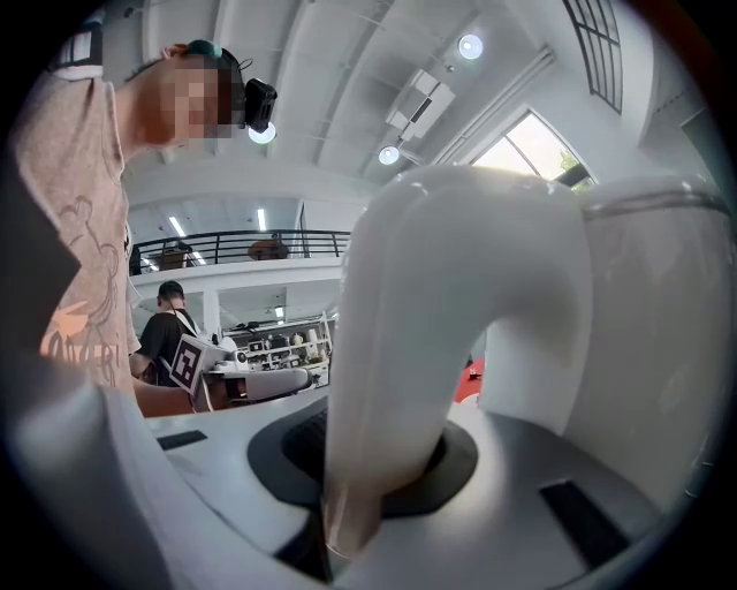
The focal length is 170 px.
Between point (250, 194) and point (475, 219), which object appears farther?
point (250, 194)

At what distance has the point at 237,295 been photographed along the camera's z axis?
2896mm

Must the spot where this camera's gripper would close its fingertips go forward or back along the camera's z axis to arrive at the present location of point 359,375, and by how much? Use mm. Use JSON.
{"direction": "back", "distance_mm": 34}

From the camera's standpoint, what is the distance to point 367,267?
0.07m

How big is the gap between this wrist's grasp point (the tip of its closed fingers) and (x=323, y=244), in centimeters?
359.6

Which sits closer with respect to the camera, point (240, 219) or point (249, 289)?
point (249, 289)

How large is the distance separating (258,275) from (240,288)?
0.38 m

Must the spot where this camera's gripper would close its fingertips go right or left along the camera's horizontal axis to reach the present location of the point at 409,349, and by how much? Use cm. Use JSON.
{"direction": "right", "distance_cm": 2.4}

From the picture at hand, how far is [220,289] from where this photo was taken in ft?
7.41

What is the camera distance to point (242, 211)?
3.86 m

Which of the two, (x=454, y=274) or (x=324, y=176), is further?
(x=324, y=176)

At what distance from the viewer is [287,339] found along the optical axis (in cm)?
260.2

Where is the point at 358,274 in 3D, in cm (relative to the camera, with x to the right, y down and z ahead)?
(-0.5, -0.8, 7.5)

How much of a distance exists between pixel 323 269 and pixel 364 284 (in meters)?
3.19

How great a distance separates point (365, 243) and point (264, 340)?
3.12 meters

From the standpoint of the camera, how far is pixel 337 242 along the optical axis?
3.67 meters

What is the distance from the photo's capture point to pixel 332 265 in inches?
125.50

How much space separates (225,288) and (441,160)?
4961 mm

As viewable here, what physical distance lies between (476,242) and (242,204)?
5472 millimetres

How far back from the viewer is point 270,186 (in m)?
3.24

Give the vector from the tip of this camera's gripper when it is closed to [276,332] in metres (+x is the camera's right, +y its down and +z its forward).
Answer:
(-1.634, 0.625, 2.711)

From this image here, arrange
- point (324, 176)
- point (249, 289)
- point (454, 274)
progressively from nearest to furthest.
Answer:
1. point (454, 274)
2. point (249, 289)
3. point (324, 176)

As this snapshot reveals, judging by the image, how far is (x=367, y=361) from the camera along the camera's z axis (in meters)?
0.07

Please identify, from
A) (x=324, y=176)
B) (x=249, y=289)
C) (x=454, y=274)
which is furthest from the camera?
(x=324, y=176)

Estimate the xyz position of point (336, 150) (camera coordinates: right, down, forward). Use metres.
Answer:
(-0.784, -3.421, 3.398)

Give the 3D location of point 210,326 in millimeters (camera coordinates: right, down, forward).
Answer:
(-2312, 472, 1967)

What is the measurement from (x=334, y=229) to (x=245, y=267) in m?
2.11
